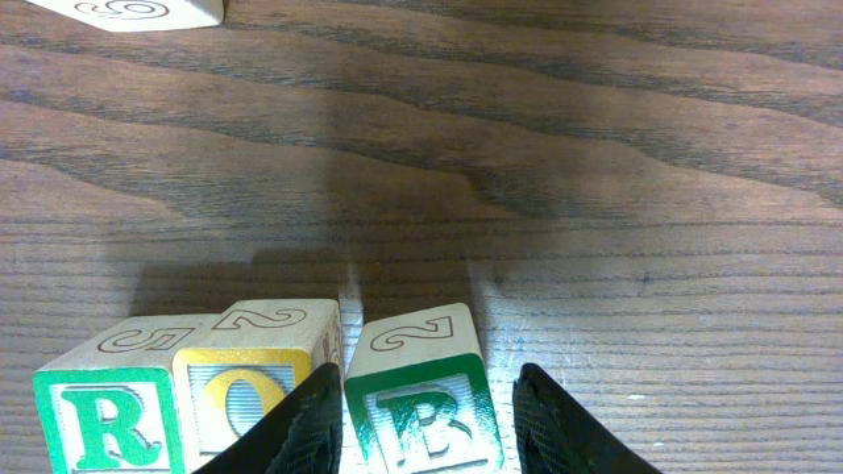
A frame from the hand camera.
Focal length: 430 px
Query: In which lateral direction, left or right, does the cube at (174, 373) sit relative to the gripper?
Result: Looks like left.
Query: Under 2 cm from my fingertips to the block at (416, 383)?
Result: yes
